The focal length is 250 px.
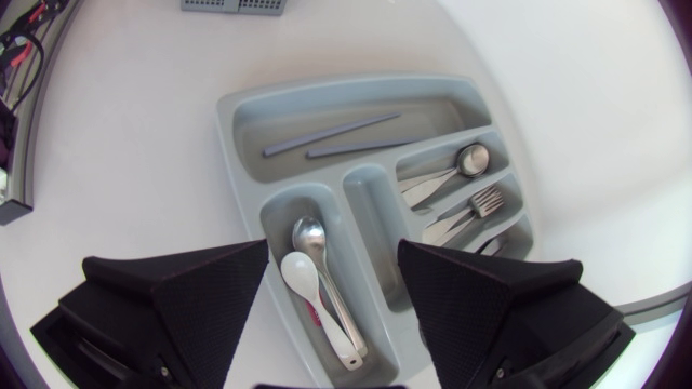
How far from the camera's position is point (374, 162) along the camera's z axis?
20.1 centimetres

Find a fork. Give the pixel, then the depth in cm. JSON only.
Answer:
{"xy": [488, 200], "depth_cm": 30.6}

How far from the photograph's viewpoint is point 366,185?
222mm

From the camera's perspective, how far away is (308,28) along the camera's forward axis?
0.939ft

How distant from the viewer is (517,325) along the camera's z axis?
35mm

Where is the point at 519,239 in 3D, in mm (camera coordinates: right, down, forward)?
(280, 88, 292)

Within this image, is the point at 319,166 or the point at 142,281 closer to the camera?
the point at 142,281

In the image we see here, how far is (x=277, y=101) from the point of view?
0.653 ft

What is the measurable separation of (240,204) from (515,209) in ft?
1.143

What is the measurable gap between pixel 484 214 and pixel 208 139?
353mm

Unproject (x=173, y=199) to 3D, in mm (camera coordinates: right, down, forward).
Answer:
(-132, 14, 169)

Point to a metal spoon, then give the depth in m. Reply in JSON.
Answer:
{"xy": [310, 233], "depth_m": 0.192}

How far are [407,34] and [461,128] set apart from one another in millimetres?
207

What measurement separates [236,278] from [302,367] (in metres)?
0.156

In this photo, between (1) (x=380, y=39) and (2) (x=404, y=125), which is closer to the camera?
(2) (x=404, y=125)

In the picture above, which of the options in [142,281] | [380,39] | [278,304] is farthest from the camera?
[380,39]

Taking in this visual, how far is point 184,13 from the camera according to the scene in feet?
0.707

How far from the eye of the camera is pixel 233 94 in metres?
0.180

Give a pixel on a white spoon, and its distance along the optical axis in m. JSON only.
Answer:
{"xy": [300, 275], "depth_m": 0.181}

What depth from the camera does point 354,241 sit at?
0.585ft
